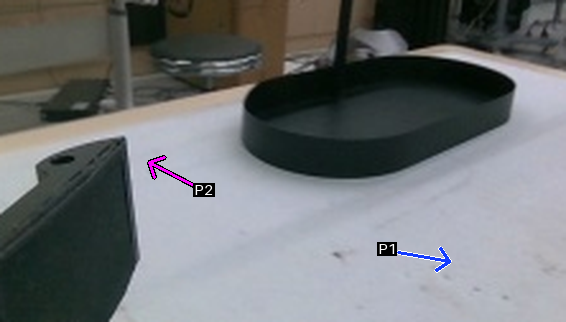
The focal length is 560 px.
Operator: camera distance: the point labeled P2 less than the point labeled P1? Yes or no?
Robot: no
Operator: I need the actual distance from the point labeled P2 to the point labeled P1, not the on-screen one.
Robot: It comes to 22.4cm.
